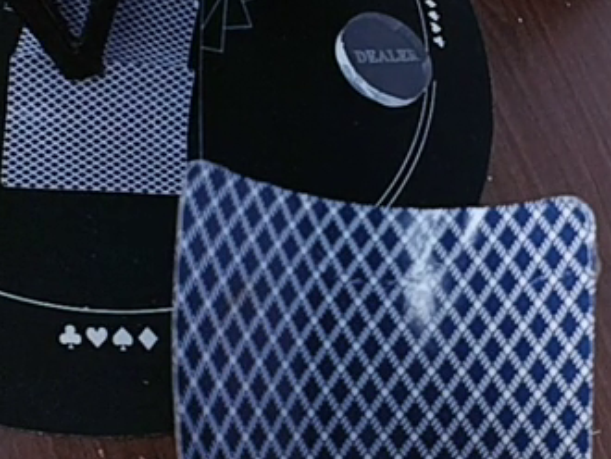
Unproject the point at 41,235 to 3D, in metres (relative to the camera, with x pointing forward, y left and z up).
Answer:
(0.248, 0.110, -0.004)

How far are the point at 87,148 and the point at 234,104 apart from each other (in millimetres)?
79

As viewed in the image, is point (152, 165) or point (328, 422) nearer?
point (328, 422)

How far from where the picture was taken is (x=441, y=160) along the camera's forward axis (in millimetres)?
354

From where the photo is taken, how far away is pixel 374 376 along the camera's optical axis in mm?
72

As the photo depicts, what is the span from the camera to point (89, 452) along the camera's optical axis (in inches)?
9.00

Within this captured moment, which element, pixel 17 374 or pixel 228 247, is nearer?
pixel 228 247

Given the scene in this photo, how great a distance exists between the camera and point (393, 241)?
0.074 metres

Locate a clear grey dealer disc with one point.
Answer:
(384, 56)

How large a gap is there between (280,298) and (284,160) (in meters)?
0.241

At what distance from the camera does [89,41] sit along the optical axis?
246 millimetres

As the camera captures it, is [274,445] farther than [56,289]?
No

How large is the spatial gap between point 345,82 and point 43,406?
229mm

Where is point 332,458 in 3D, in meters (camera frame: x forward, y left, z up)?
(0.070, -0.003, -0.026)

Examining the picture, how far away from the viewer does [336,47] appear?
350mm

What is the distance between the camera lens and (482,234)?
7.4 cm

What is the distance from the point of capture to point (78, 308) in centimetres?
24.5
